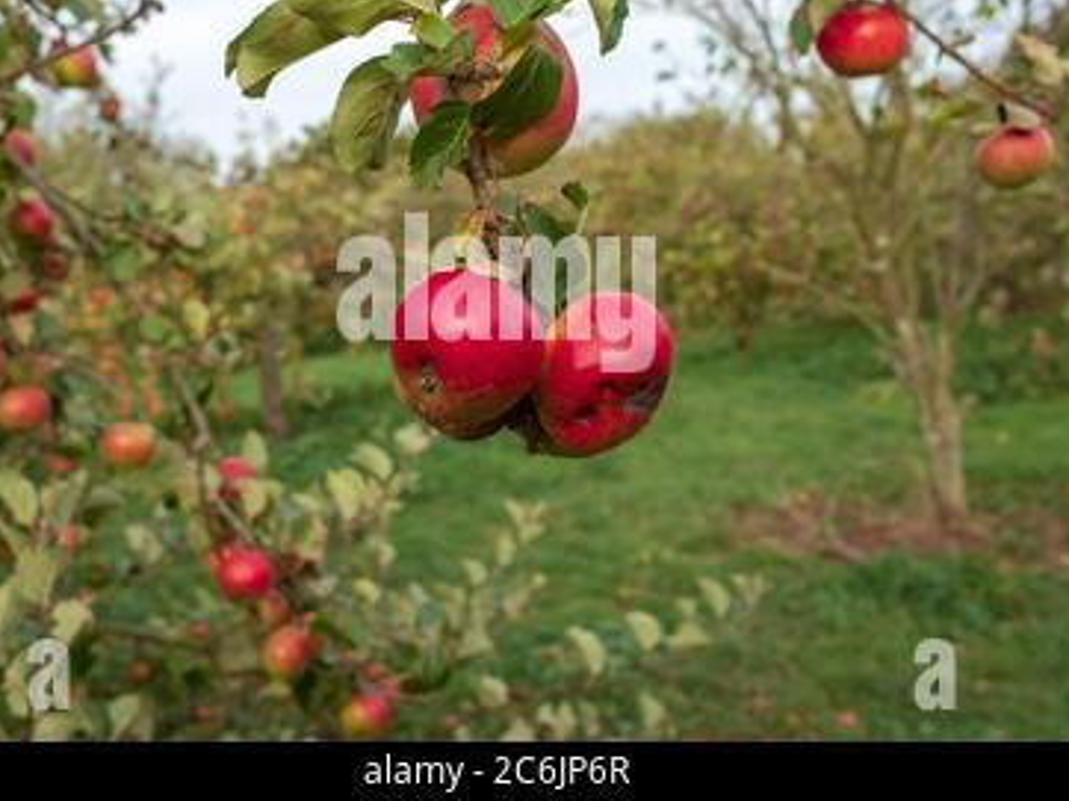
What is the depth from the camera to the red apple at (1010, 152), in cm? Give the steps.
Edge pixels: (975, 156), (1054, 156)
Actual size parallel to the image plane ≈ 10.0 cm
Apparent size = 1054 - 975 = 79 px
Focal length ≈ 1230 px
Distance = focal length × actual size / apparent size = 1230 × 10.0 / 79 = 155.7 cm
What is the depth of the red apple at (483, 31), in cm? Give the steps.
Edge pixels: (415, 77), (549, 160)
Actual size parallel to the image plane ≈ 8.9 cm
Apparent size = √((549 - 415)² + (160 - 77)²) = 158 px
Distance = focal length × actual size / apparent size = 1230 × 8.9 / 158 = 69.3 cm
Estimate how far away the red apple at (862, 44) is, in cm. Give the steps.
Edge pixels: (813, 41), (910, 41)
Actual size parallel to the image plane ≈ 11.1 cm
Apparent size = 910 - 813 = 97 px
Distance = focal length × actual size / apparent size = 1230 × 11.1 / 97 = 140.8 cm
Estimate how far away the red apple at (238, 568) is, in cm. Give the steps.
Edge pixels: (212, 571), (274, 571)
Actual size parallel to the image plane ≈ 9.9 cm
Apparent size = 274 - 212 = 62 px
Distance = focal length × actual size / apparent size = 1230 × 9.9 / 62 = 196.4 cm
